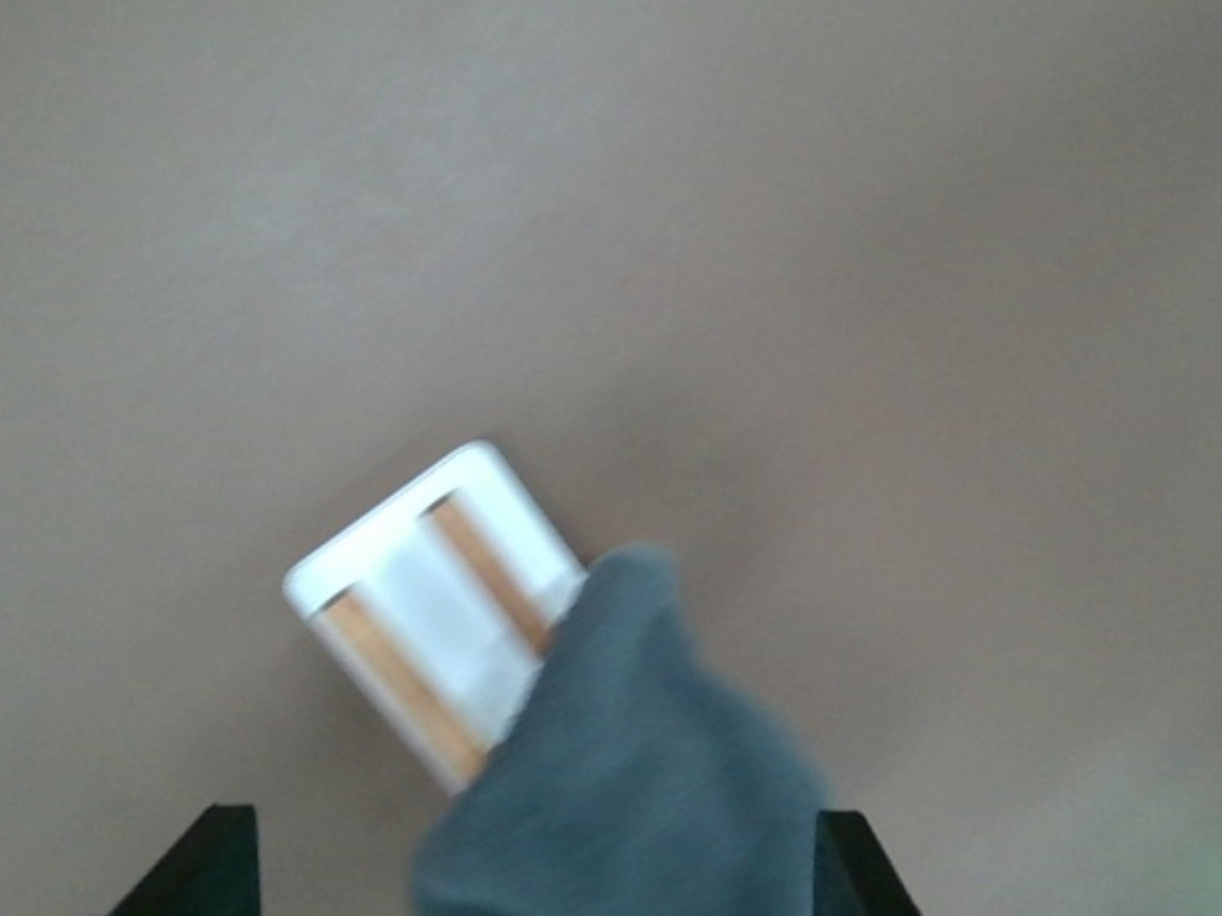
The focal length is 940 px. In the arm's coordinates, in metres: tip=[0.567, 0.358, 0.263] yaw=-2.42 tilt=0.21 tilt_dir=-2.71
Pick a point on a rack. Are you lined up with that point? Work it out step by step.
Rack: at (423, 555)
Where the gripper would land: (458, 526)
Offset right in the picture ≈ -0.016 m
Offset up in the picture ≈ -0.012 m
Picture right, in the arm's axes = (cos(yaw), sin(yaw)) = (cos(-2.42), sin(-2.42)) = (-0.751, -0.661)
Picture up, in the arm's axes = (-sin(yaw), cos(yaw)) = (0.661, -0.751)
Move = offset right × picture right + offset up × picture up = -0.016 × (-0.751, -0.661) + (-0.012) × (0.661, -0.751) = (0.004, 0.020) m
Target = tip + move = (0.567, 0.358) + (0.004, 0.020) = (0.571, 0.378) m
Distance to move = √(0.004² + 0.020²) = 0.02040 m
Lined up (within 0.02 m)? 0.02040 ≥ 0.02, so no
